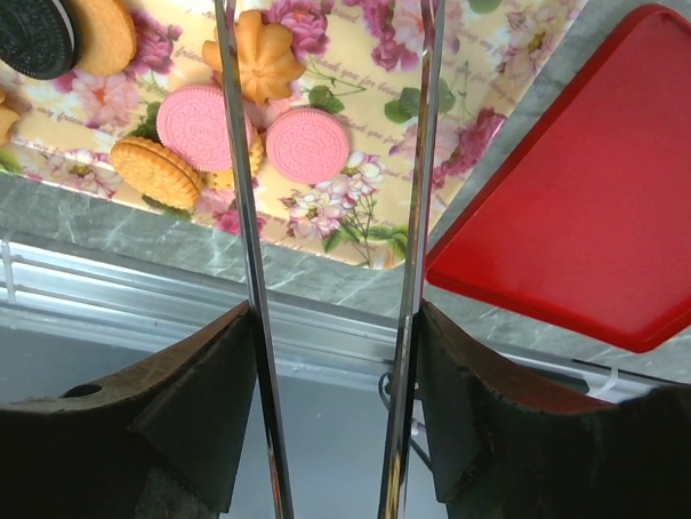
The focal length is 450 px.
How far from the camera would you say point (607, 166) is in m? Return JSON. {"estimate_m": 0.269}
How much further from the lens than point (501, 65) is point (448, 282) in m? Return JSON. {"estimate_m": 0.106}
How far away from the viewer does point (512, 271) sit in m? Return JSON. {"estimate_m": 0.329}
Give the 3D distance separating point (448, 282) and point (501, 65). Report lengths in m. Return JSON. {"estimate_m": 0.156}
